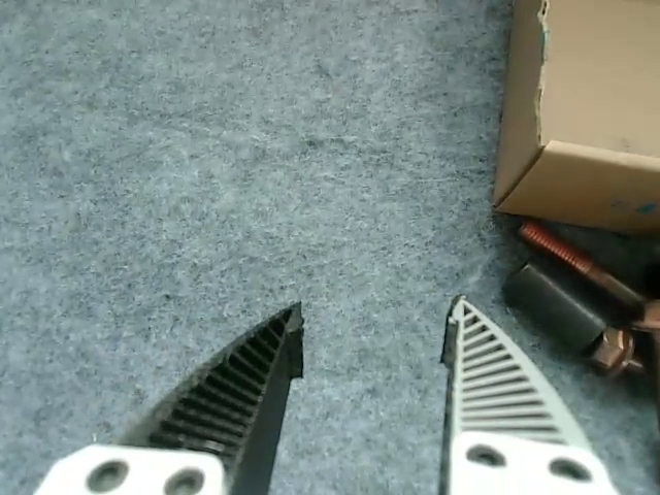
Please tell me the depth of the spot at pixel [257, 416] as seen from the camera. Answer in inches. 3.6 inches.
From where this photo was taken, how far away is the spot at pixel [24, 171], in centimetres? It's 21.0 centimetres away.
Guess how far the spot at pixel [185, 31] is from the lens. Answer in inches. The spot at pixel [185, 31] sits about 9.1 inches away.
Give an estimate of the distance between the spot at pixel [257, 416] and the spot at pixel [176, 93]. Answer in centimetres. Estimated: 17.6 centimetres.
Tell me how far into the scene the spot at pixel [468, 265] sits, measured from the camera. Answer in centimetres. I'd estimate 18.7 centimetres.
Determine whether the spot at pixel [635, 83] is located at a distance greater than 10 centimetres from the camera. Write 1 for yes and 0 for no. 1
